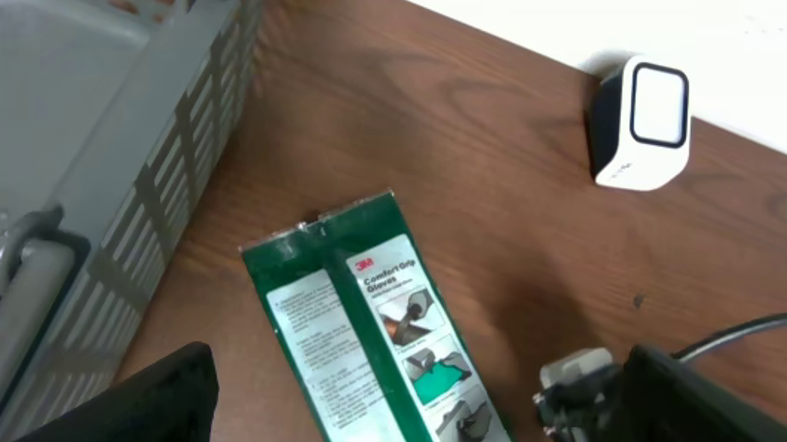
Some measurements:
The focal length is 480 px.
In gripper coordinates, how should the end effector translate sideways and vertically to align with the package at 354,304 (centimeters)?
5.2 cm left; 18.8 cm down

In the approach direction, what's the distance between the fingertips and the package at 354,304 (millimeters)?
258 mm

